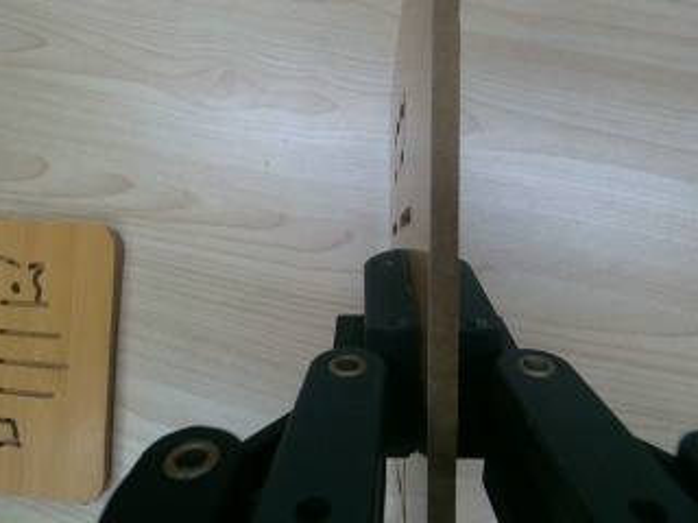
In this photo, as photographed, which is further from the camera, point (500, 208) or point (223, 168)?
point (223, 168)

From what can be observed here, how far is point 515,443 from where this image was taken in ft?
0.21

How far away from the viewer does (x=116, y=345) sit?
0.25m

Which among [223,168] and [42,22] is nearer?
[223,168]

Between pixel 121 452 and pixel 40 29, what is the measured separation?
8.85 inches

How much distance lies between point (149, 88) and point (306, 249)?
0.12m

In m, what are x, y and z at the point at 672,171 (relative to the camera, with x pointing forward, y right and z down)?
(0.197, 0.140, -0.039)

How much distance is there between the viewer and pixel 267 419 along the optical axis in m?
0.23

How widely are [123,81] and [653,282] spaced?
0.891ft

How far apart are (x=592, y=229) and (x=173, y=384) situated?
21.1cm

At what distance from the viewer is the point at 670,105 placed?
0.20 metres

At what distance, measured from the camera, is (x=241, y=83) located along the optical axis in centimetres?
23.5

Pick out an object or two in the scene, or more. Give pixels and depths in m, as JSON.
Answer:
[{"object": "flat board", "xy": [11, 349], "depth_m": 0.248}]

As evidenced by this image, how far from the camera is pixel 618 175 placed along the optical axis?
201mm

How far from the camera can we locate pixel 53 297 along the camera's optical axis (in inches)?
9.63

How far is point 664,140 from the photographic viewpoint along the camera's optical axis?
7.77 inches

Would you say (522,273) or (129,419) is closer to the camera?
(522,273)

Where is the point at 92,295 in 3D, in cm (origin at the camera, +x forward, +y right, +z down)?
(24.1, -12.6, 1.7)
